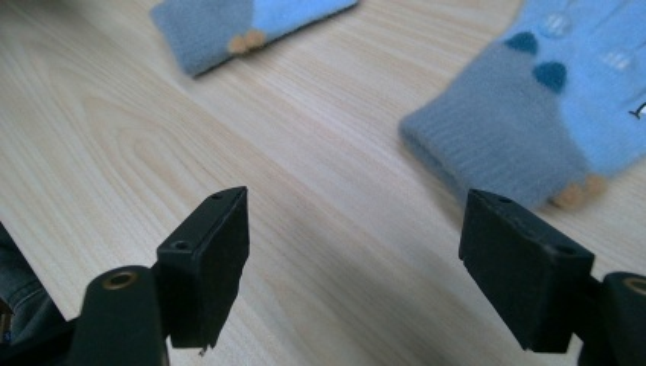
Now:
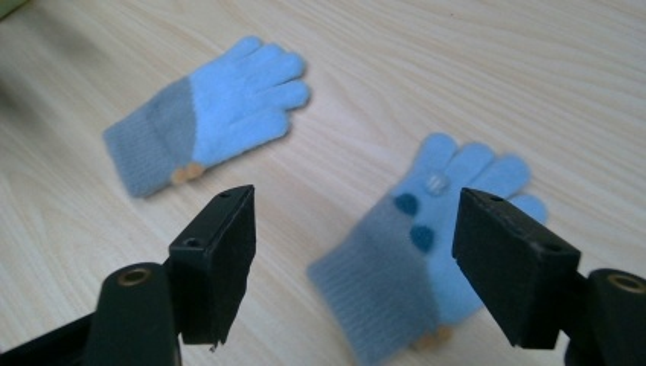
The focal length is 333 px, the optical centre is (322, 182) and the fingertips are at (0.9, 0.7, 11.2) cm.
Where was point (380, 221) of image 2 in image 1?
[489, 66]
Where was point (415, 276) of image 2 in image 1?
[545, 122]
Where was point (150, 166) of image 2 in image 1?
[203, 36]
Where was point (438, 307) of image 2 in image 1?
[583, 153]
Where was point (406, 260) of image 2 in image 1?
[529, 105]
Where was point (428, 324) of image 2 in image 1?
[574, 172]
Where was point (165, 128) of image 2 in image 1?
[218, 3]
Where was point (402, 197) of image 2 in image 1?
[518, 36]
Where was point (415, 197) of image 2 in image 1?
[533, 36]
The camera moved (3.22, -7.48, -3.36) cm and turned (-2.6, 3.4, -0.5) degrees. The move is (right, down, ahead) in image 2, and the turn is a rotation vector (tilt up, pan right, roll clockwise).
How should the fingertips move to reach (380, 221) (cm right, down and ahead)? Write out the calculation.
Match in image 1: (489, 66)
Lens distortion: small
Corrected for the turn = (489, 66) rotated by (2.6, -3.4, 0.5) degrees = (469, 54)
Shift in y = 54 - 221 = -167 px
Pixels from centre = 54 - 182 = -128 px
Depth = (focal length * move down - pixels from centre * move ahead) / shift = (333 * (-7.48) - (-128) * (-3.36)) / (-167) = (-2490.84 - 430.08) / (-167) = -2920.92 / (-167) = 17.5 cm
Right of the camera = (x - centre x) * depth / focal length = (380 - 322) * 17.5 / 333 = 3.0 cm
Down from the camera = (y - centre y) * depth / focal length = (221 - 182) * 17.5 / 333 = 2.0 cm
Offset = (right, down, depth) - fingertips = (3.0, 2.0, 17.5) - (0.9, 0.7, 11.2) = (2.1, 1.3, 6.3) cm
Between the fingers? no
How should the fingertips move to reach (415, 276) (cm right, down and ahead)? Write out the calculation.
Match in image 1: (545, 122)
Lens distortion: small
Corrected for the turn = (545, 122) rotated by (2.6, -3.4, 0.5) degrees = (520, 111)
Shift in y = 111 - 276 = -165 px
Pixels from centre = 111 - 182 = -71 px
Depth = (focal length * move down - pixels from centre * move ahead) / shift = (333 * (-7.48) - (-71) * (-3.36)) / (-165) = (-2490.84 - 238.56) / (-165) = -2729.4 / (-165) = 16.5 cm
Right of the camera = (x - centre x) * depth / focal length = (415 - 322) * 16.5 / 333 = 4.6 cm
Down from the camera = (y - centre y) * depth / focal length = (276 - 182) * 16.5 / 333 = 4.7 cm
Offset = (right, down, depth) - fingertips = (4.6, 4.7, 16.5) - (0.9, 0.7, 11.2) = (3.7, 4.0, 5.3) cm
Between the fingers? no
